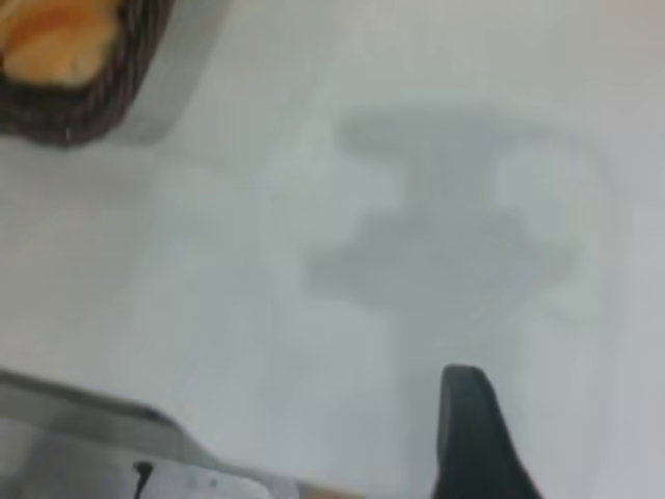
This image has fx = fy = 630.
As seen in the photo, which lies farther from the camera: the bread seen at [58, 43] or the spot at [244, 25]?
the spot at [244, 25]

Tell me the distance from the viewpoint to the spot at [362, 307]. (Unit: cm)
38.9 cm

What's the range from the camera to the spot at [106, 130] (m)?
0.285 m

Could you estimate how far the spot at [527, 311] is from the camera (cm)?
39.1 cm

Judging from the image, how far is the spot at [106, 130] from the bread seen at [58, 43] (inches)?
1.6 in

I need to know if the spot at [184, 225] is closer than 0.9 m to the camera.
yes

